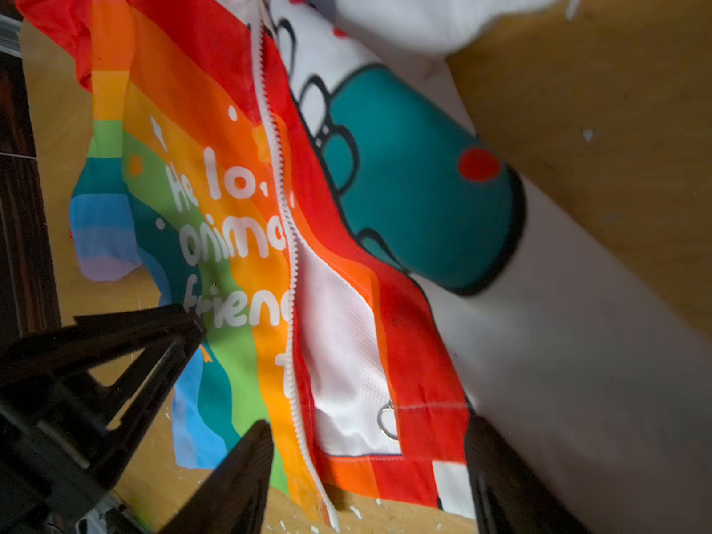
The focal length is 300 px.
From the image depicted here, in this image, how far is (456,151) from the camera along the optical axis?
0.252 ft

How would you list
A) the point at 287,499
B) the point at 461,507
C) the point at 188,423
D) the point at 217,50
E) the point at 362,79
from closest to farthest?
the point at 461,507
the point at 362,79
the point at 217,50
the point at 287,499
the point at 188,423

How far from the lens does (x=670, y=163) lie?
98 millimetres

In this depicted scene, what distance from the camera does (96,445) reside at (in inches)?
5.43

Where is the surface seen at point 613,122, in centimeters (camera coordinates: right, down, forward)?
(9.4, -5.0, 10.5)

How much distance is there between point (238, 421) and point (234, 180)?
0.511 feet

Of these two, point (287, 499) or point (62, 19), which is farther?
point (62, 19)

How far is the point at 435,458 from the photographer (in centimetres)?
15.3

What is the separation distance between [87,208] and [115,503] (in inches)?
16.55

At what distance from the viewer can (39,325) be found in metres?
0.572

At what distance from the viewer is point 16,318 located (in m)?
0.549

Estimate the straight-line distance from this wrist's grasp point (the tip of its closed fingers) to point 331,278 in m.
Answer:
0.094

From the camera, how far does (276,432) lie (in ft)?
0.681

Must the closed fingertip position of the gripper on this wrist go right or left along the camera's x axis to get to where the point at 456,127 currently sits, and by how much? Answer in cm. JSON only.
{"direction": "right", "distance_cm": 2.6}

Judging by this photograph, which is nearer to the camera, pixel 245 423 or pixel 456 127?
pixel 456 127

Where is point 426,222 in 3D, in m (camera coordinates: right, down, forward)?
(0.019, -0.011, 0.079)

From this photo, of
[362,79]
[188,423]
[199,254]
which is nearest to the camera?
[362,79]

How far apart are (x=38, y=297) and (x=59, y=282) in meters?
0.107

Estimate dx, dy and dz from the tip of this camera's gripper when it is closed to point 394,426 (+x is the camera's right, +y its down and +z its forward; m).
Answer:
(0.020, 0.035, 0.074)

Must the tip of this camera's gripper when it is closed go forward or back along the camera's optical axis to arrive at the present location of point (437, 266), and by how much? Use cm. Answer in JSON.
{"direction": "back", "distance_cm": 1.7}

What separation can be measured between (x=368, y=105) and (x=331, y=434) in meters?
0.181

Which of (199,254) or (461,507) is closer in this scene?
(461,507)

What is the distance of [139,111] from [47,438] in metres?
0.171

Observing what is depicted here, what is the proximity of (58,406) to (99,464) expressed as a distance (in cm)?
2.9

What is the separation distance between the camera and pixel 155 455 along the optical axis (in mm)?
370

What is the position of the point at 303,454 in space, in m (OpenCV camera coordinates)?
(-0.032, 0.108, 0.185)

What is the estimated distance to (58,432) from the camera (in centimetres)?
12.5
